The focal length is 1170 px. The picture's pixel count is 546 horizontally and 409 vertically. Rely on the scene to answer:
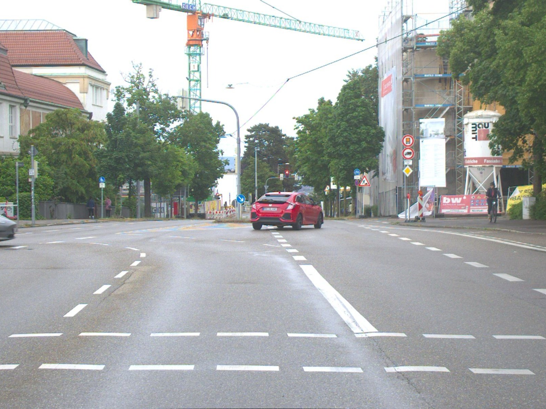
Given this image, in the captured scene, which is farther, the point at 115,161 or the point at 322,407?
the point at 115,161

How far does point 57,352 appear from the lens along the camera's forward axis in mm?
10593

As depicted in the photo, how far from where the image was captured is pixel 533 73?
4207 centimetres

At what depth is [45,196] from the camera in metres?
67.1

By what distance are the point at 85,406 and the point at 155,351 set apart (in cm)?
270

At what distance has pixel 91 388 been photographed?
8742 mm

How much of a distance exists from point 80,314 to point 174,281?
16.2 ft

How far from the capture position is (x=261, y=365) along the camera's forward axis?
10.0 m

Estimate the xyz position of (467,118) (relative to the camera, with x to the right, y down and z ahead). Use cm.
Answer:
(1298, -568, 7821)

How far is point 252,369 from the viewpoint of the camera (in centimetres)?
980

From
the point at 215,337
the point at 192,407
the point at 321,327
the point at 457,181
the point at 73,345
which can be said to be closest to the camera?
the point at 192,407

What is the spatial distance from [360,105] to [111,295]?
63126 millimetres

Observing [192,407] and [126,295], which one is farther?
[126,295]

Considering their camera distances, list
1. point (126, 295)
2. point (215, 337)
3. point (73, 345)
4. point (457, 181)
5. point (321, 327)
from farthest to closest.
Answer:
point (457, 181), point (126, 295), point (321, 327), point (215, 337), point (73, 345)

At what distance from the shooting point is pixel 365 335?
11993 millimetres

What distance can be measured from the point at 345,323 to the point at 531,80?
31.1 m

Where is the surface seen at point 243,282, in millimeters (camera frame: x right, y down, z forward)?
(-476, 1245, 18880)

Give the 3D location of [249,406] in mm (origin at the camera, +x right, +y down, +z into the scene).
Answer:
(-162, 1383, 8043)

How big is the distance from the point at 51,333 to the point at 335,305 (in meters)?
4.16

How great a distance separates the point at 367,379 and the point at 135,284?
9.24 m

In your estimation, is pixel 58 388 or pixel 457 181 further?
pixel 457 181

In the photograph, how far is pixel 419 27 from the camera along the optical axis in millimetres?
79801

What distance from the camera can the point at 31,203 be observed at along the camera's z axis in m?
67.0
